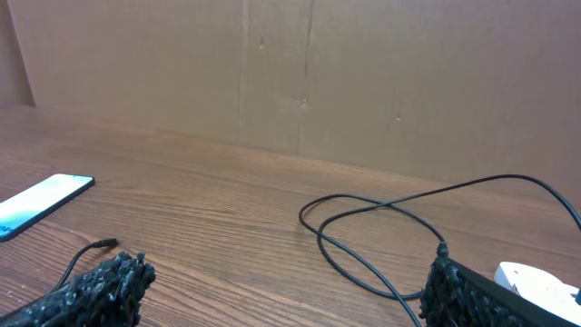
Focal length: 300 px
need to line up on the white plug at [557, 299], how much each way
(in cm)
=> Right 24.1 cm / down 15.0 cm
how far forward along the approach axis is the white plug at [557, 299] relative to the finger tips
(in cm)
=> 11.8 cm
